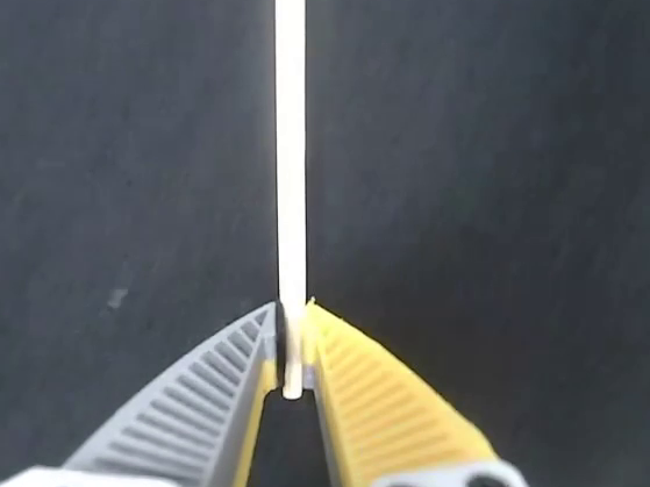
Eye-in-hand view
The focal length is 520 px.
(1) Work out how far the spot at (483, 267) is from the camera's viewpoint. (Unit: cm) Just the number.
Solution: 14.4
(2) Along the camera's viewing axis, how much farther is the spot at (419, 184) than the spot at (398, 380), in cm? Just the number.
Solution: 3.6
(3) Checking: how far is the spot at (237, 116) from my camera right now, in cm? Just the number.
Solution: 12.9
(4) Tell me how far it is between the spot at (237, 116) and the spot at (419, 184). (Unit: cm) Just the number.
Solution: 5.0
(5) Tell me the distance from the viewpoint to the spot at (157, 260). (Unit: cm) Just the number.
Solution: 13.2
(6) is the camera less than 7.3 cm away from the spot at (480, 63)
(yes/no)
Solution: No.
